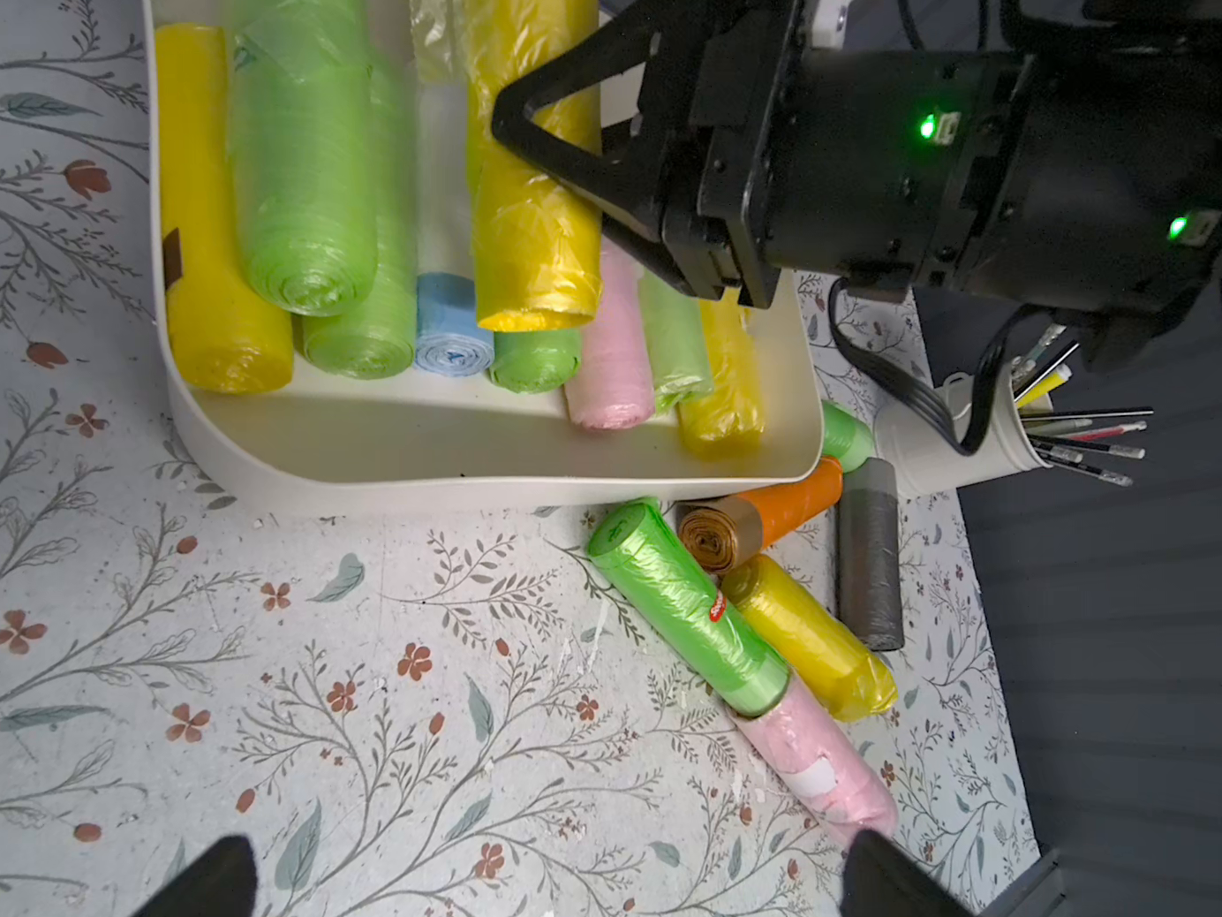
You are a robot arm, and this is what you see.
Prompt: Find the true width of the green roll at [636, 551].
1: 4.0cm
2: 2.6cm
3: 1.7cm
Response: 1

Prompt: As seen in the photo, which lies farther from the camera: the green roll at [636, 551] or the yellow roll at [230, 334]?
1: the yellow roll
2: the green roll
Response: 2

